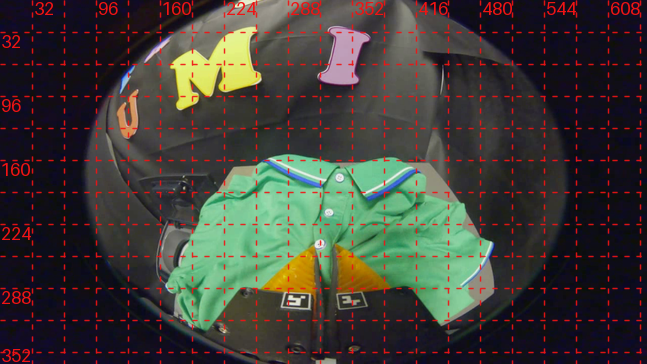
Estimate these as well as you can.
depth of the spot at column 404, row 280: 10 cm
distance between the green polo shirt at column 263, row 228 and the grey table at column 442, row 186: 24 cm
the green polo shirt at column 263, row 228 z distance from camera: 15 cm
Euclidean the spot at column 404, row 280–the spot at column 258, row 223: 15 cm
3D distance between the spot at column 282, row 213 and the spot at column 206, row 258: 11 cm
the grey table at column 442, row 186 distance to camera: 20 cm
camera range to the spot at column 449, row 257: 11 cm
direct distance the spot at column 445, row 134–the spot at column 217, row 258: 67 cm
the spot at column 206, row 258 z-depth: 12 cm
